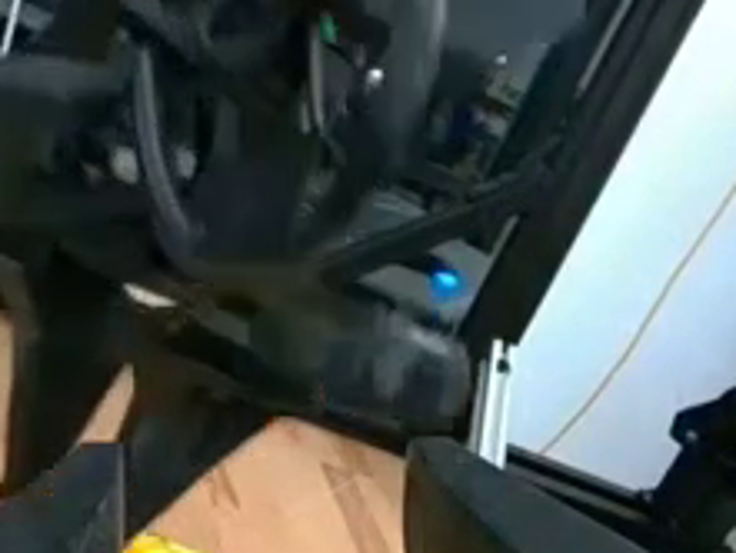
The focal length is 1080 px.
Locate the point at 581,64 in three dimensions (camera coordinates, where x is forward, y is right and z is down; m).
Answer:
(0.786, 0.141, -0.145)

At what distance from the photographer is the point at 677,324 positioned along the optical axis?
3125mm

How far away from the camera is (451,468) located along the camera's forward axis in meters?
0.099

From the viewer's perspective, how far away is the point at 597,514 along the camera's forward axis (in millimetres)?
872

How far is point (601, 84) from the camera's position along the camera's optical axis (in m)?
0.779

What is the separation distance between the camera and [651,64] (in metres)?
0.776

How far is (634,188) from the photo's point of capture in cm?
310.8

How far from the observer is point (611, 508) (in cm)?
88.7

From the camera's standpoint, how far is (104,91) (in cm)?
26.9

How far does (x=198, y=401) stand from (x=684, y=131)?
9.556 feet

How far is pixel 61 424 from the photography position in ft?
1.002

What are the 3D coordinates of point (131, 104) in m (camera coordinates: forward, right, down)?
(0.261, -0.059, -0.042)

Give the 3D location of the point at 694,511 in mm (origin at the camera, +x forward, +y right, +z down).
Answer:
(904, 251, 186)
